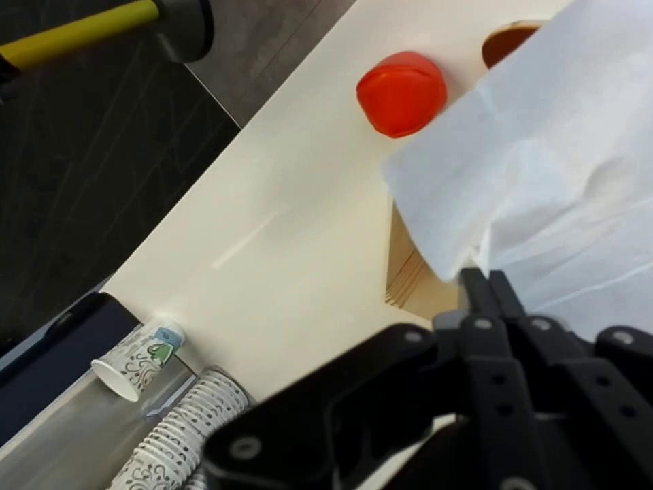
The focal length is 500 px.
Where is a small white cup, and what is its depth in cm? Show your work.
Position in the image: (128, 368)
Edges: (122, 339), (160, 369)
Size in pixels = √((160 − 122)² + (369 − 339)²) = 48 px
Actual size ≈ 7.3 cm
Depth = focal length × actual size / size in pixels = 500 × 7.3 / 48 = 76.0 cm
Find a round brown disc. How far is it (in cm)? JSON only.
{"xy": [511, 35], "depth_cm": 29.1}
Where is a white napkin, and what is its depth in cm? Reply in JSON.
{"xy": [605, 177], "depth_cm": 17.7}
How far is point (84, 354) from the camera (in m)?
0.85
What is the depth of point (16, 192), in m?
3.14
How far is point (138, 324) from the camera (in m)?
0.89
